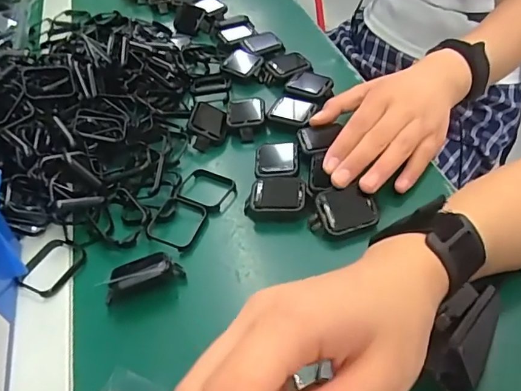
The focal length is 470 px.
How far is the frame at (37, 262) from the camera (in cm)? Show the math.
Edges: (72, 241), (27, 290)
Real size ≈ 4.9 cm
Apparent size = √((72 - 27)² + (290 - 241)²) = 67 px
Depth = focal length × real size / apparent size = 470 × 4.9 / 67 = 34.4 cm
